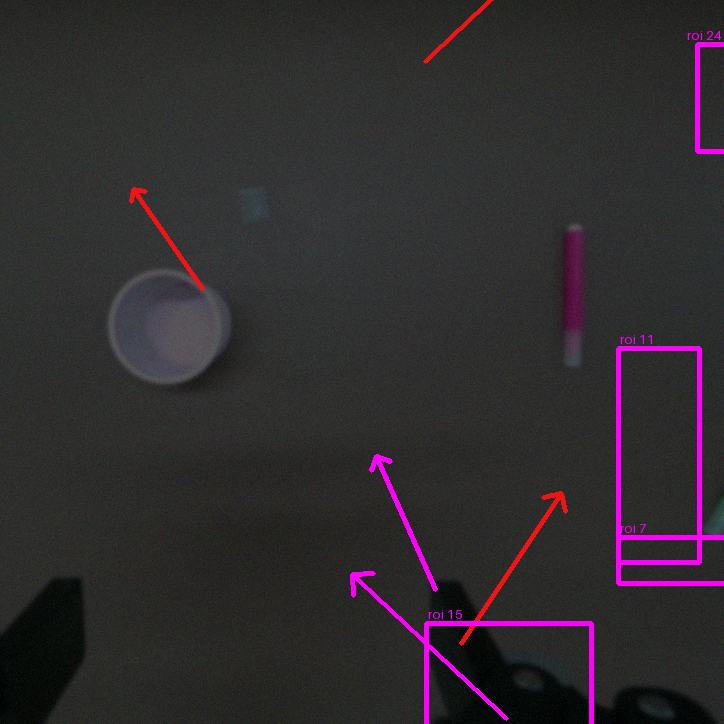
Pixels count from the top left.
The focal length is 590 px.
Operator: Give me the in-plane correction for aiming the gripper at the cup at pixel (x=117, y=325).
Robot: left: 13.1 cm and up: 7.1 cm
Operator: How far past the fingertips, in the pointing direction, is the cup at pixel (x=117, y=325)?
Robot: approx. 30.6 cm
